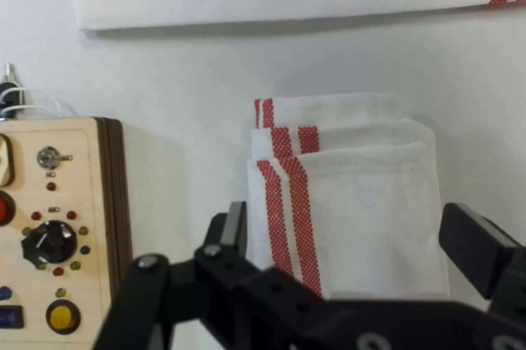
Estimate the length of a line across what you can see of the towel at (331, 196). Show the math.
True span ≈ 11.0 cm
Opposite edges: (248, 197), (440, 195)
Span in pixels = √((440 − 248)² + (197 − 195)²) = 192 px
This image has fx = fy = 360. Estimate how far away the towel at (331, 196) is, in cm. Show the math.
Depth = focal length × true span / span in pixels = 360 × 11.0 / 192 = 20.6 cm
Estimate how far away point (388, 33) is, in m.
0.221
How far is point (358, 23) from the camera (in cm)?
22.2
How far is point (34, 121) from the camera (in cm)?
21.8
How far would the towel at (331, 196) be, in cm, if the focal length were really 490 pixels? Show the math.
Depth = focal length × true span / span in pixels = 490 × 11.0 / 192 = 28.1 cm
